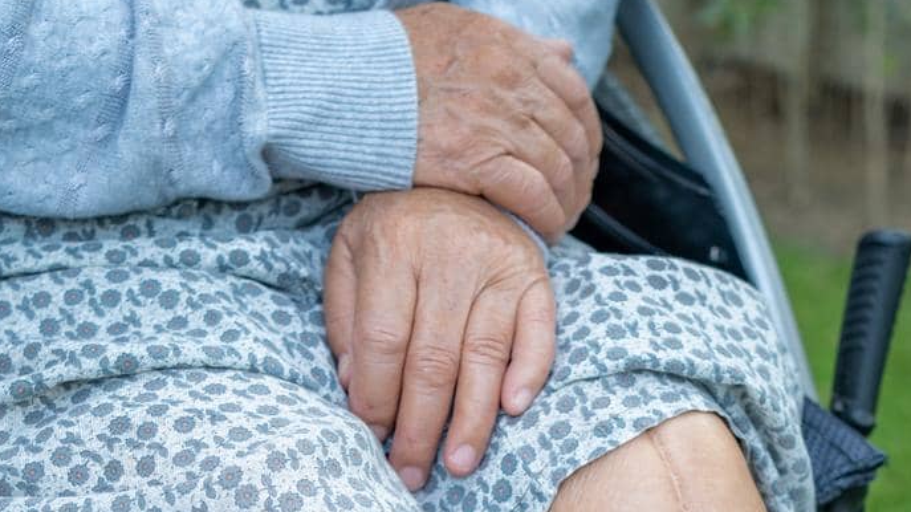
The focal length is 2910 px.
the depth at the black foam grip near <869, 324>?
138.7 cm

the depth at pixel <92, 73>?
119.1 cm

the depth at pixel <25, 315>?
118.9 cm

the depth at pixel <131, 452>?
112.7 cm

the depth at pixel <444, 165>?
126.0 cm

